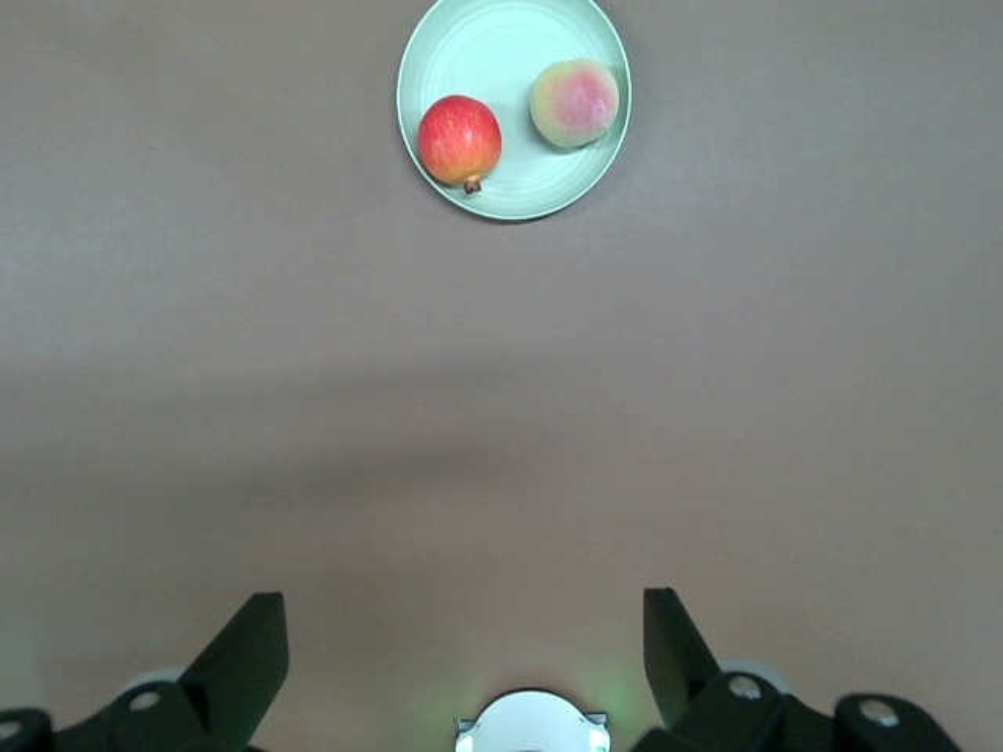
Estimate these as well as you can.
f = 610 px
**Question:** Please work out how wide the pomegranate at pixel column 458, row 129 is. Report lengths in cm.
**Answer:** 7.8

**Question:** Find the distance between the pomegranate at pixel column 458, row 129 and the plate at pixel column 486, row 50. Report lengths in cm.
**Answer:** 10.7

